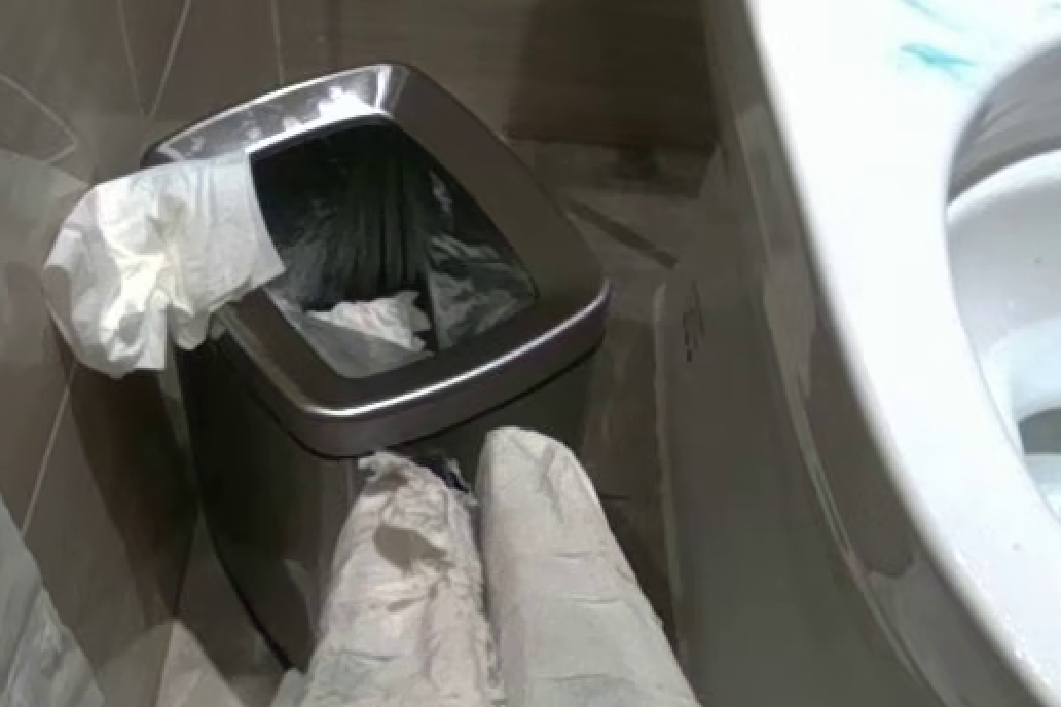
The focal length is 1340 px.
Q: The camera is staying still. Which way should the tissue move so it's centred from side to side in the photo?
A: right
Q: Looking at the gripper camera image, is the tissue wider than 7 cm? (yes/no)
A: Yes.
